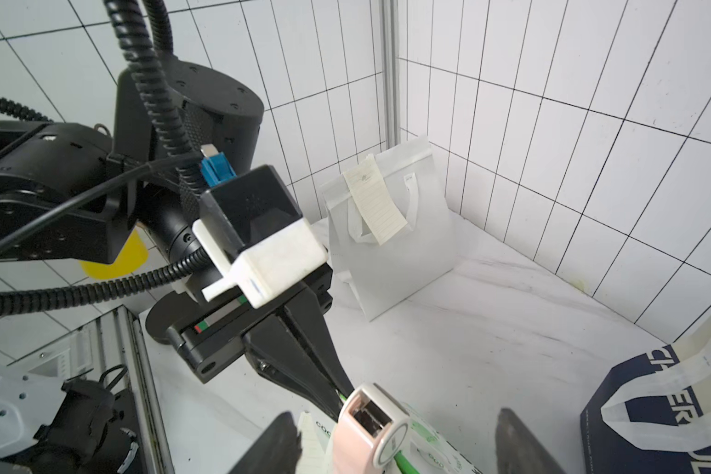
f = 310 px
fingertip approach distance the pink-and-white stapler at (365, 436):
3 cm
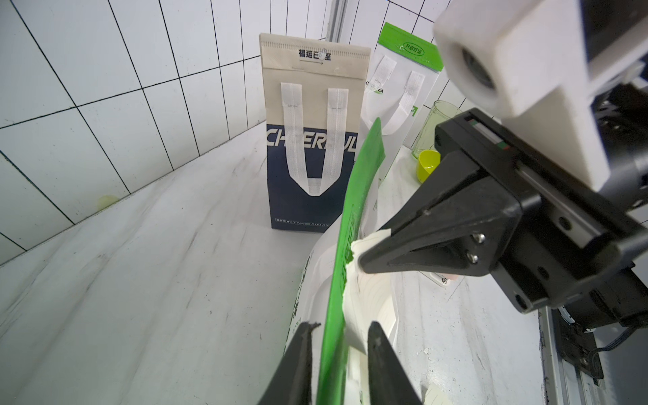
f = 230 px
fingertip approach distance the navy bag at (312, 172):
24 cm
